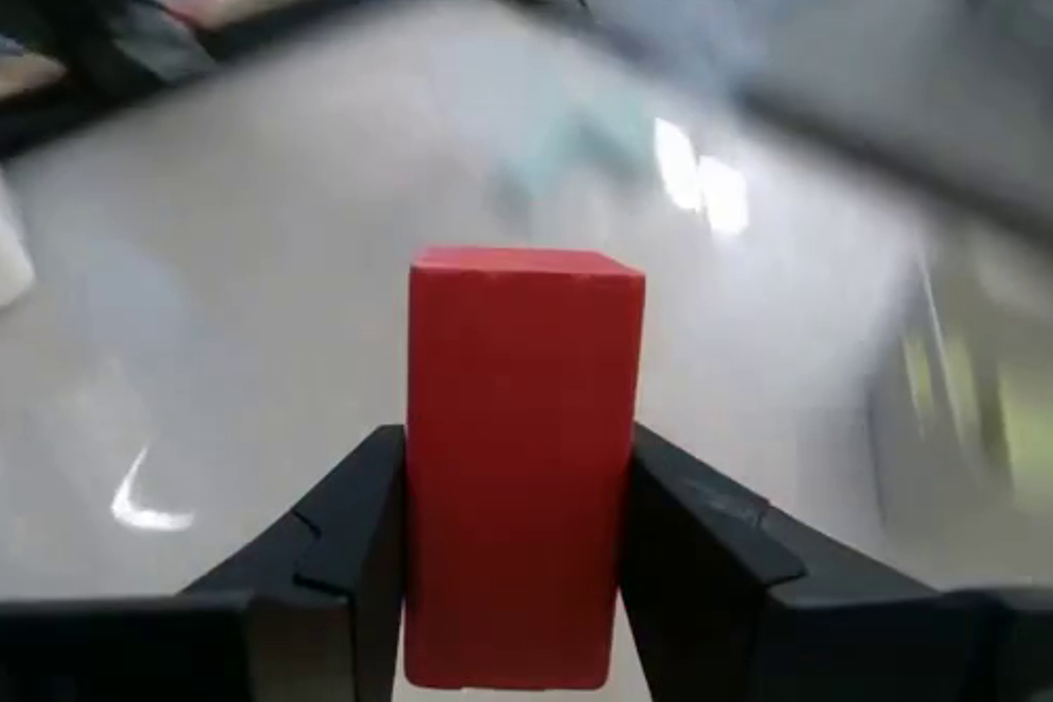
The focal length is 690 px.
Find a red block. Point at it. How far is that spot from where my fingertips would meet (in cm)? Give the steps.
Where the fingertips would meet: at (521, 460), depth ≈ 10.9 cm
Red block: at (524, 314), depth ≈ 8.5 cm
Forward = object depth − fingertip depth = 8.5 − 10.9 = -2.4 cm
Right of the fingertips ≈ -0.2 cm
Down from the fingertips ≈ -2.2 cm
Distance = √(forward² + right² + down²) = √((-2.4)² + (-0.2)² + (-2.2)²) = 3.3 cm
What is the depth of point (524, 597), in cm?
9.2
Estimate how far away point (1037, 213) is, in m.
0.41
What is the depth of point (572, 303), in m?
0.09
